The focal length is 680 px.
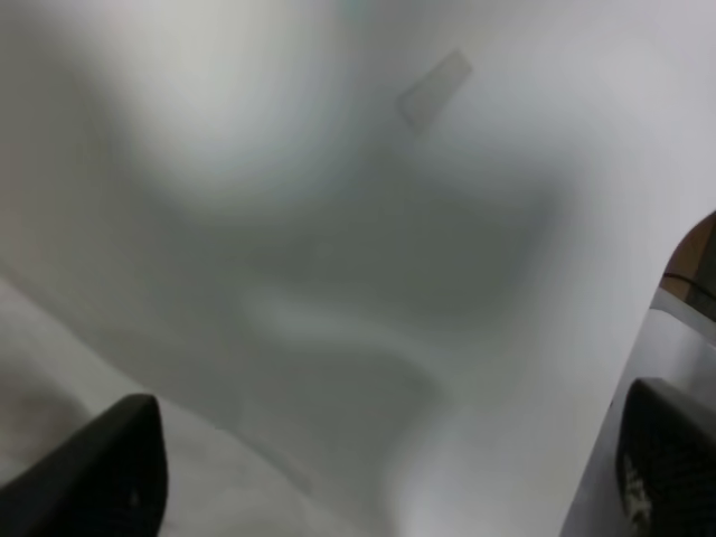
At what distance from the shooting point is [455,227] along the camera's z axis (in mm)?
223

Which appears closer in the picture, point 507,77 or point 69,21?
point 69,21

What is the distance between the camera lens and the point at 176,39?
18.3cm

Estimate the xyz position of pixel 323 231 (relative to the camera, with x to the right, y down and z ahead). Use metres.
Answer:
(-0.012, -0.013, 0.204)

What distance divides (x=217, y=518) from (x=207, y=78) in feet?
0.406

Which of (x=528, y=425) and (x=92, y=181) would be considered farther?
(x=528, y=425)

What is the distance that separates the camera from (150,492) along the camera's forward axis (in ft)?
0.395

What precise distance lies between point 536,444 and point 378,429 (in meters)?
0.061

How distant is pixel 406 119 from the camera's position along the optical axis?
0.213 m

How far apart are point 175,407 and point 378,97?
10.9cm

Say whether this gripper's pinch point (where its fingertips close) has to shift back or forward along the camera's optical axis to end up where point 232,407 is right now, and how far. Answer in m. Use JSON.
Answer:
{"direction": "forward", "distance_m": 0.073}

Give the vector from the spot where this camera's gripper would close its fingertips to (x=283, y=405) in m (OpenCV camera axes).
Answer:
(-0.028, 0.009, 0.079)

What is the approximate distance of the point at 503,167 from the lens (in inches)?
9.04

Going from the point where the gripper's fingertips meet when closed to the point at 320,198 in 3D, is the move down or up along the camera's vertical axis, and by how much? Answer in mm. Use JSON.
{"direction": "up", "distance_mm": 52}

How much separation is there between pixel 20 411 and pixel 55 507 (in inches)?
3.76

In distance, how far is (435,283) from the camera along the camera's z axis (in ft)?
0.727

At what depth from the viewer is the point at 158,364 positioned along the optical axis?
7.37 inches

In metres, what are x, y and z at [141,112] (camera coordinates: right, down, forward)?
(-0.059, -0.042, 0.181)

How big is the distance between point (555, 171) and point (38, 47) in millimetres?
164

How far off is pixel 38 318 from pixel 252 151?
0.234 ft

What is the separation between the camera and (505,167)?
0.753ft

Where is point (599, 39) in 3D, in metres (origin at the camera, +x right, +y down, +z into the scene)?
(0.083, -0.083, 0.242)

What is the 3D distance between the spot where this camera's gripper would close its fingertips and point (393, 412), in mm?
93

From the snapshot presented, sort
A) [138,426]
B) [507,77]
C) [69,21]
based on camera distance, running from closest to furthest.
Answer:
[138,426]
[69,21]
[507,77]

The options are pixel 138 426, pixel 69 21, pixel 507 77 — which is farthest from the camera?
pixel 507 77

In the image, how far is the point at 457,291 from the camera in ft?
0.738
